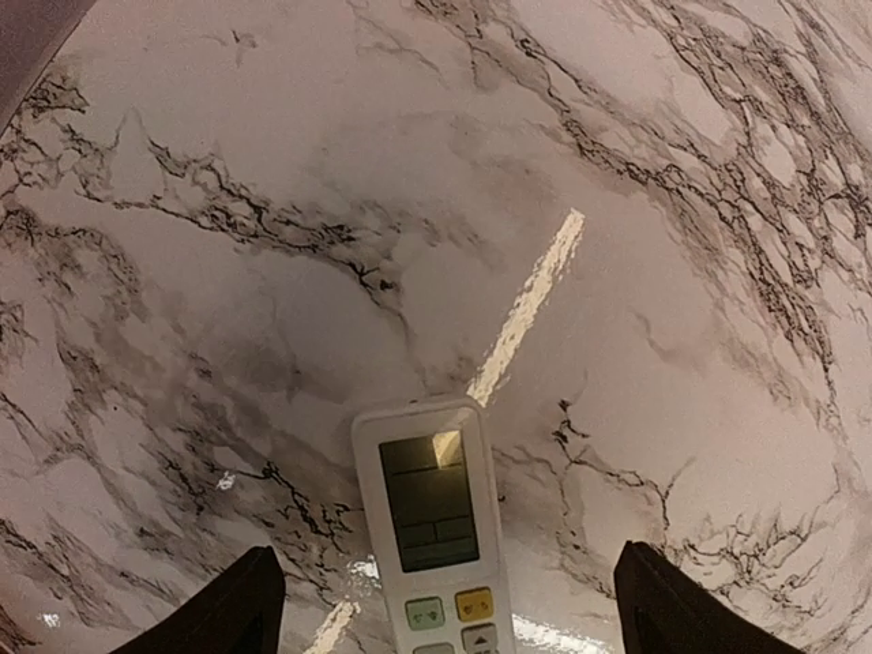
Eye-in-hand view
So if I just push forward from here, do I pass within 1.1 inches of the white remote control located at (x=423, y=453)? Write 1 for yes and 0 for no.
1
